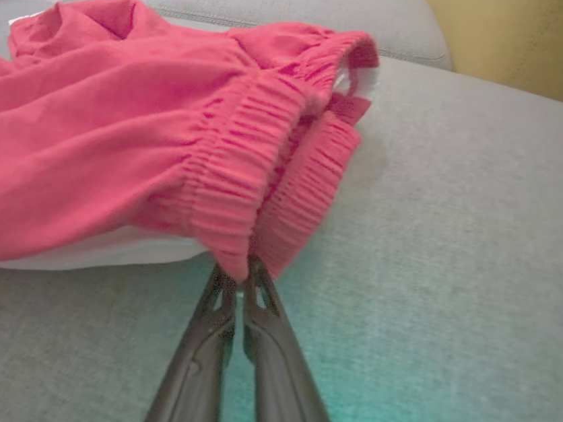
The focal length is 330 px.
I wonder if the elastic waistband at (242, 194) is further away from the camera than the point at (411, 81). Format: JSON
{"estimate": false}
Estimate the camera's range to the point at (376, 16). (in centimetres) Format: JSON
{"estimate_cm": 56.8}
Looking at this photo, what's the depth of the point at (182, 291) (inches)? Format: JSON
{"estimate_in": 4.6}
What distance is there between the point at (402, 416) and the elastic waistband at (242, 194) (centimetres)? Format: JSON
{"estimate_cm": 8.5}
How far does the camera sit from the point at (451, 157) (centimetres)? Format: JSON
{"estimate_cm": 20.5}
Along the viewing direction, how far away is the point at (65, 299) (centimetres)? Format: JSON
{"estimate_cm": 10.8}
